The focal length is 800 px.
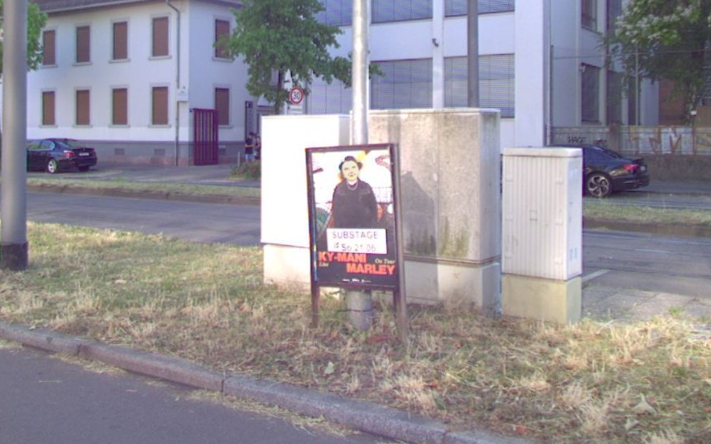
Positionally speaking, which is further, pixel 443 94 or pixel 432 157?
pixel 443 94

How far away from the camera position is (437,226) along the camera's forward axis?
598 centimetres

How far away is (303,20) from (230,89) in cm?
1067

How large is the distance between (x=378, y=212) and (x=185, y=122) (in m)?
33.0

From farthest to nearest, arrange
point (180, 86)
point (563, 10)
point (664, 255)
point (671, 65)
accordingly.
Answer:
point (180, 86)
point (563, 10)
point (671, 65)
point (664, 255)

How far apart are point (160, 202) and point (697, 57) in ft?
64.3

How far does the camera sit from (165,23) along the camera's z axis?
37.0 metres

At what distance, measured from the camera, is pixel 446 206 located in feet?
19.5

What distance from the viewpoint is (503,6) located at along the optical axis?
28.5 meters

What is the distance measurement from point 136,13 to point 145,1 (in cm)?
177

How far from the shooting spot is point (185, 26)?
3629cm

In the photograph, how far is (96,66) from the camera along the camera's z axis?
3962cm

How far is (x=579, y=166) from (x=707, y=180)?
73.7ft

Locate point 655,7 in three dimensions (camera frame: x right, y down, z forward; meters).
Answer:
(9.03, -6.32, 24.43)

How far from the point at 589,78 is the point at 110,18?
2372cm

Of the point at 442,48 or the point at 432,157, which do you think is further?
the point at 442,48

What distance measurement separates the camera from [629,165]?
71.8 feet

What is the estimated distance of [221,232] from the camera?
523 inches

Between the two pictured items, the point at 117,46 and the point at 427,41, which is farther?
the point at 117,46

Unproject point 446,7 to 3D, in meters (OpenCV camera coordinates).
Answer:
(3.43, -7.77, 29.68)

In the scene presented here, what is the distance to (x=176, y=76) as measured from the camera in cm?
3672

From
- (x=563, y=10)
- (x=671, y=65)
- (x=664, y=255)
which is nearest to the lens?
(x=664, y=255)

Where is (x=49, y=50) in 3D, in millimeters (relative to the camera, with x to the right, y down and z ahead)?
(-16479, -8922, 41605)
